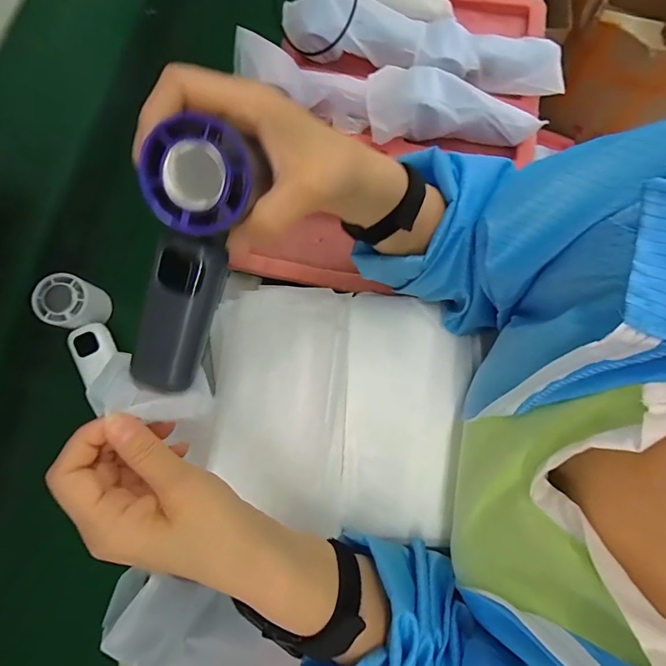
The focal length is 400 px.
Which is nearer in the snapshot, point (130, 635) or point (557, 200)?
point (557, 200)

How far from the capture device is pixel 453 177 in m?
0.34

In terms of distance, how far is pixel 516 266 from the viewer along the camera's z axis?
287 mm

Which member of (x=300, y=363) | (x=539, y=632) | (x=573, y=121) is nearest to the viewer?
(x=539, y=632)

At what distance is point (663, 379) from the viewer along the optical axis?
179 mm

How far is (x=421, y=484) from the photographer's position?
37.1cm

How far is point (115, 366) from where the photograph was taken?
0.25 m

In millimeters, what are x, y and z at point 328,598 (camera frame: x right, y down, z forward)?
(-3, 164, 249)

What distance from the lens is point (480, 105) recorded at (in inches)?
18.08

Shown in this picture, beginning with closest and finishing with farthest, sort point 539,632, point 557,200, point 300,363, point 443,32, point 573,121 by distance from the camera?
1. point 539,632
2. point 557,200
3. point 300,363
4. point 443,32
5. point 573,121

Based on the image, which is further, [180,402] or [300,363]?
[300,363]

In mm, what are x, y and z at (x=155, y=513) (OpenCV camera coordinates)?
(-93, 94, 210)

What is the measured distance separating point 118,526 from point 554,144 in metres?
1.29

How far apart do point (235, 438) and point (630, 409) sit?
0.30 meters

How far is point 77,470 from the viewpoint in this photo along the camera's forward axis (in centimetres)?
21.1

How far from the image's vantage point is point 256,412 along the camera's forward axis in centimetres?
39.7

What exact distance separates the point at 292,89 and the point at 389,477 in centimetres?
43.5

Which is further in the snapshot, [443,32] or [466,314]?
[443,32]

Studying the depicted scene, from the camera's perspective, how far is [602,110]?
97.6 centimetres

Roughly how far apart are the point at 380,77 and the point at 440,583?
517mm

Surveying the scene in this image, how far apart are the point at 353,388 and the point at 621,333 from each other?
0.26 metres

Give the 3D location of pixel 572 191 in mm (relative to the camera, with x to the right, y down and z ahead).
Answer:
(150, -89, 252)

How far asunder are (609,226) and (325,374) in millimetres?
275
